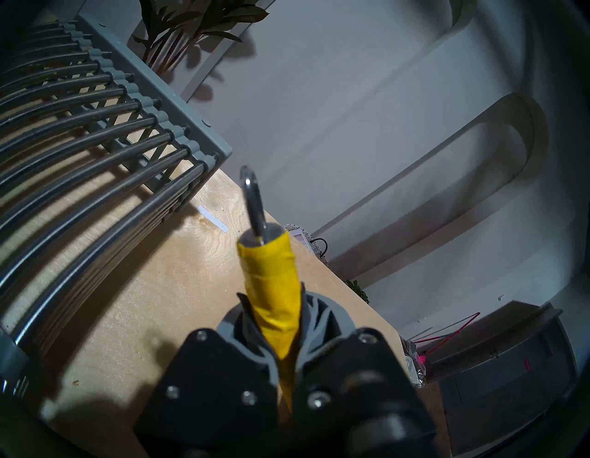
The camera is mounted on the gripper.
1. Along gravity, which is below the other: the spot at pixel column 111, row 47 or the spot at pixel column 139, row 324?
the spot at pixel column 139, row 324
